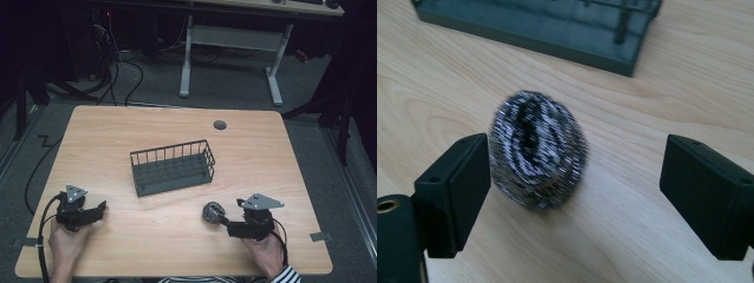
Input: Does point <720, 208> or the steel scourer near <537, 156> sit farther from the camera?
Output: steel scourer near <537, 156>
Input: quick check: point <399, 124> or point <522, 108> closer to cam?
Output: point <522, 108>
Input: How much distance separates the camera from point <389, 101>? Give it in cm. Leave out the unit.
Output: 19.9
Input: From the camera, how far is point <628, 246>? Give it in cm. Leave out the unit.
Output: 14.0
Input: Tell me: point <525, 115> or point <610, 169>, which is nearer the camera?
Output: point <525, 115>
